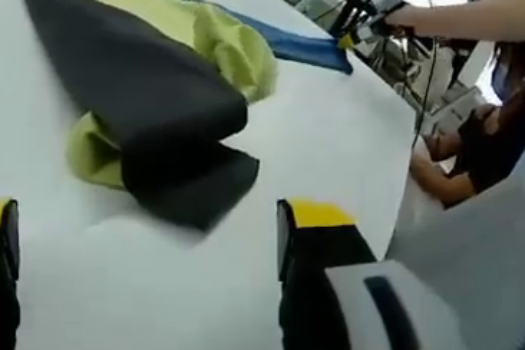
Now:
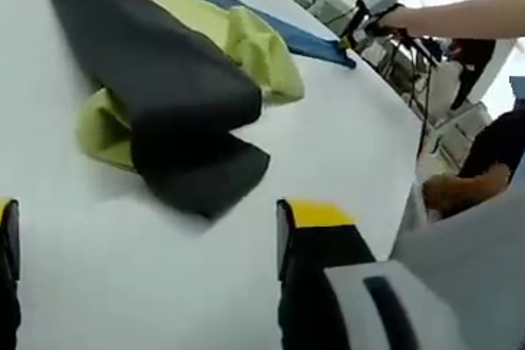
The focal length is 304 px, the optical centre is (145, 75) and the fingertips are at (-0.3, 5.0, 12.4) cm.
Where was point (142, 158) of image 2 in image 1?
[133, 177]
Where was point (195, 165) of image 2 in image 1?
[186, 179]
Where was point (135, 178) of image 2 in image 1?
[127, 197]
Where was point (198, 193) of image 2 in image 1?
[190, 206]
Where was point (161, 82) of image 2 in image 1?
[146, 100]
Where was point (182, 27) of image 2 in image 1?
[164, 38]
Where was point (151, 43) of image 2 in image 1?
[133, 58]
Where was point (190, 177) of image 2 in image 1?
[181, 191]
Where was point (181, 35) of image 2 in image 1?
[163, 46]
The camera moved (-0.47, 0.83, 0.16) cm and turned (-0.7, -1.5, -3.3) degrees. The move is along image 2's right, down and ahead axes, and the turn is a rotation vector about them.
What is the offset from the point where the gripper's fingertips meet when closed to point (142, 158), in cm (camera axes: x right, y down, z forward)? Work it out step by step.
In image 1: (133, 177)
Lens distortion: too large to triangulate
Estimated depth ≈ 16.2 cm
Right of the camera = (x - centre x) × depth / focal length = (142 - 145) × 16.2 / 304 = -0.2 cm
Down from the camera = (y - centre y) × depth / focal length = (158 - 75) × 16.2 / 304 = 4.4 cm
Offset = (right, down, depth) - fingertips = (-0.2, 4.4, 16.2) - (-0.3, 5.0, 12.4) = (0.1, -0.6, 3.8) cm
If I closed now, would that point be between the fingertips? no
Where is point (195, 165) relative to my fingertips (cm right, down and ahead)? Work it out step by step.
In image 1: (186, 179)
Lens distortion: too large to triangulate
Estimated depth ≈ 18.0 cm
Right of the camera ≈ 3.1 cm
Down from the camera ≈ 5.5 cm
Offset = (right, down, depth) - fingertips = (3.1, 5.5, 18.0) - (-0.3, 5.0, 12.4) = (3.4, 0.5, 5.6) cm
If I closed now, would that point be between the fingertips? no
